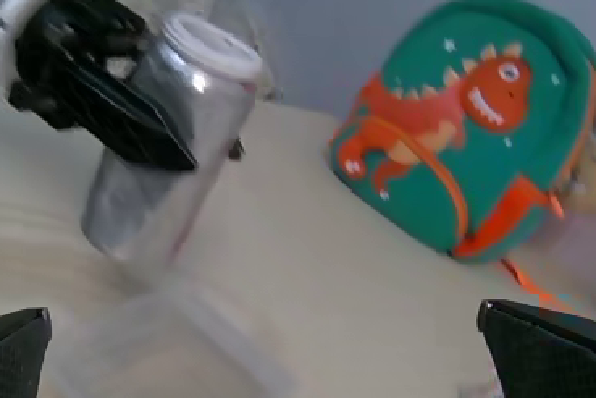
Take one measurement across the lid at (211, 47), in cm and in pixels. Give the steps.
True size ≈ 5.1 cm
Opposite edges: (165, 22), (259, 74)
Size in the image = √((259 − 165)² + (74 − 22)²) = 107 px
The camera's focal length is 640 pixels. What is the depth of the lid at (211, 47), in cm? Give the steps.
Depth = focal length × true size ÷ size in the image = 640 × 5.1 ÷ 107 = 30.5 cm
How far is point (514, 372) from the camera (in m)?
0.094
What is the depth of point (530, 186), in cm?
63.1
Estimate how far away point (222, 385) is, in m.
0.400
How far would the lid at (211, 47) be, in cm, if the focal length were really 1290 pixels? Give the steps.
Depth = focal length × true size ÷ size in the image = 1290 × 5.1 ÷ 107 = 61.5 cm
